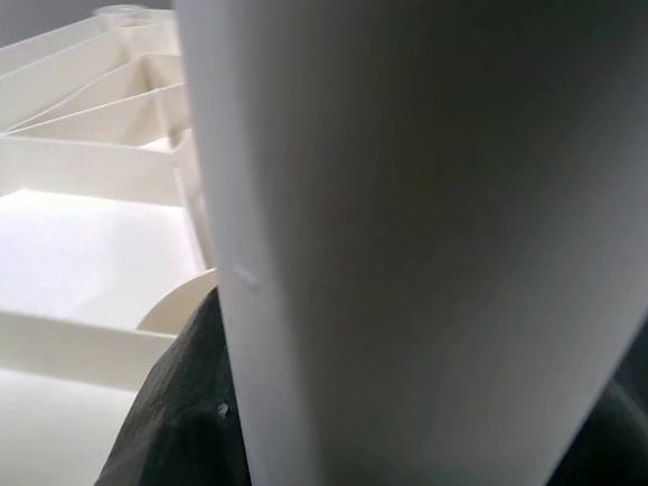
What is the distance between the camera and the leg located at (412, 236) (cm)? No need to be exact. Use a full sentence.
From the lens, the leg located at (412, 236) is about 5 centimetres away.
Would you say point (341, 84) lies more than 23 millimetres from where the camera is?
yes
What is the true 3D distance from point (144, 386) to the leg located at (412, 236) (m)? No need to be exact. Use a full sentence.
The distance of point (144, 386) from the leg located at (412, 236) is about 0.05 metres.
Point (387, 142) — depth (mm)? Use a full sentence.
Point (387, 142) has a depth from the camera of 45 millimetres.
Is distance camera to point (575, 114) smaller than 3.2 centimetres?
no
